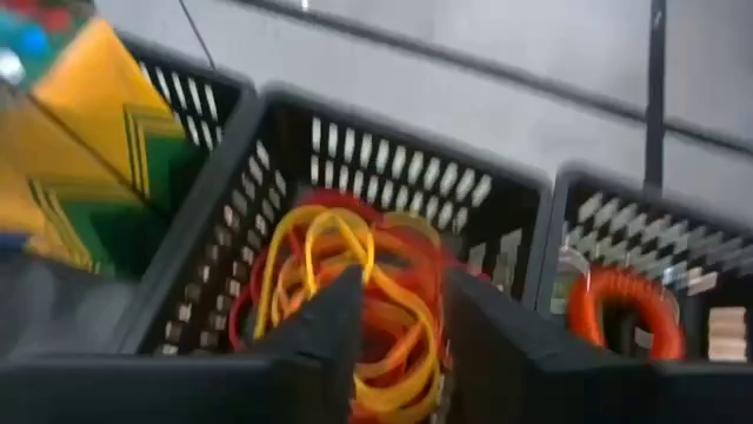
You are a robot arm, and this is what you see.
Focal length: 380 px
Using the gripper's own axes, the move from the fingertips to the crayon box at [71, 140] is 0.085 m to the left, 0.040 m up and 0.002 m back.
